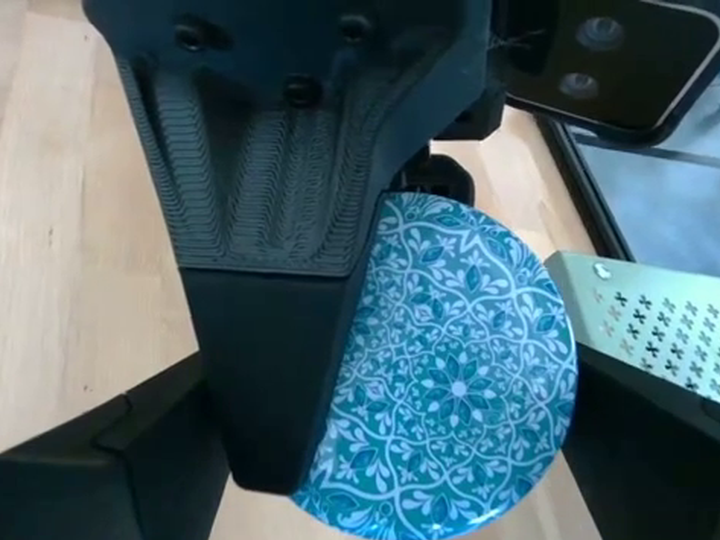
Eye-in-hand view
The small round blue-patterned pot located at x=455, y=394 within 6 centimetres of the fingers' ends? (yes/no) yes
